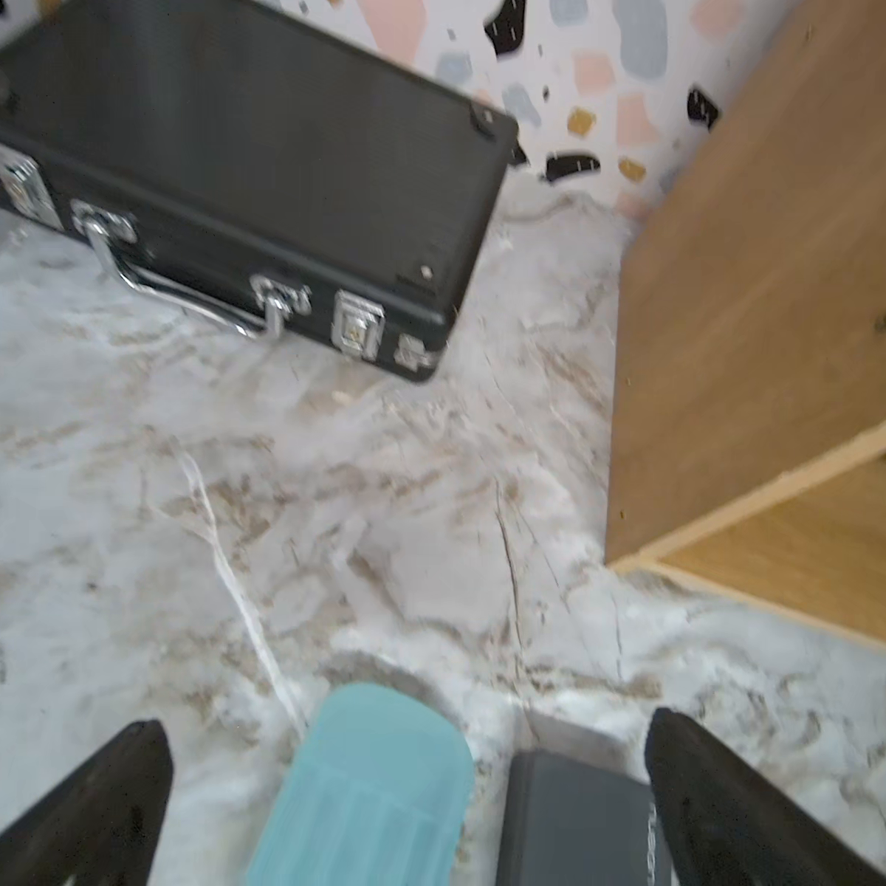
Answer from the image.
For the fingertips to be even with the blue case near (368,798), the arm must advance 2.5 inches.
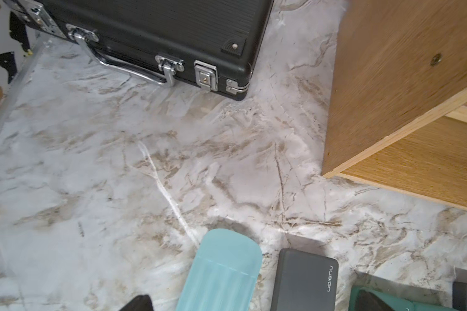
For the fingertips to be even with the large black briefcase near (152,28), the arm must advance 8.7 inches.
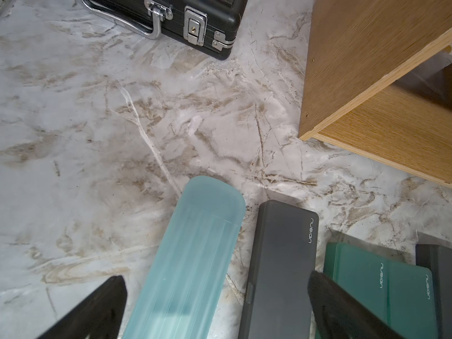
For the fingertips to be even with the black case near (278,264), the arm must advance 3.3 inches.
